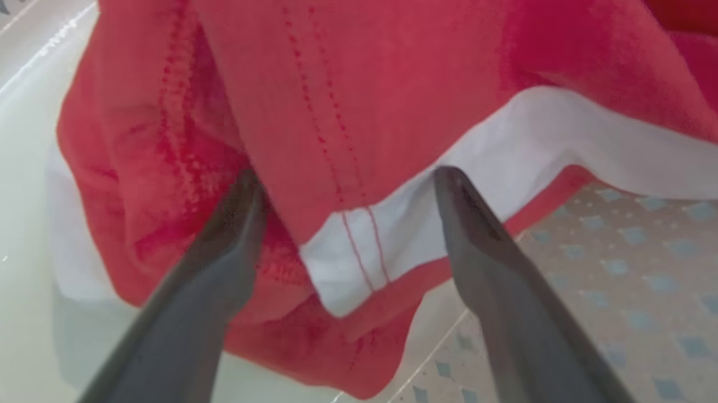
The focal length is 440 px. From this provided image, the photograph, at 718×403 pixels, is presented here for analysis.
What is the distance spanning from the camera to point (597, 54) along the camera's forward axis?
0.315ft

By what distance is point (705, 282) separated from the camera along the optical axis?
10.1 centimetres

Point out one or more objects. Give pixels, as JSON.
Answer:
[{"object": "clothing", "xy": [422, 2]}]

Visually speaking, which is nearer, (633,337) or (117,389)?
(117,389)

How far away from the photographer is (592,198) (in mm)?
141

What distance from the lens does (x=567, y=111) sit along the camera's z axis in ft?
0.36

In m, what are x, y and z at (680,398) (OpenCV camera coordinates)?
(0.068, 0.042, 0.094)

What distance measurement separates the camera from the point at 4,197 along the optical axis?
162 millimetres

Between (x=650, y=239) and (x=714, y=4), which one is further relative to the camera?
(x=650, y=239)

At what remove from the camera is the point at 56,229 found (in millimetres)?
160

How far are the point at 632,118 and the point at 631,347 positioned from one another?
5.5 cm

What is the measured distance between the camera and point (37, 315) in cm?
17.0

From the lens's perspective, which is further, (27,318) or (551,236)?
(27,318)

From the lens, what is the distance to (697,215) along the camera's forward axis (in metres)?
0.11

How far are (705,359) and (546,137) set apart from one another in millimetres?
61

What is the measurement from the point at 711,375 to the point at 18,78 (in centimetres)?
22.5

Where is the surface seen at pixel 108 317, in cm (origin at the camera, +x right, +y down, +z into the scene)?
(-9.6, 4.4, 17.4)
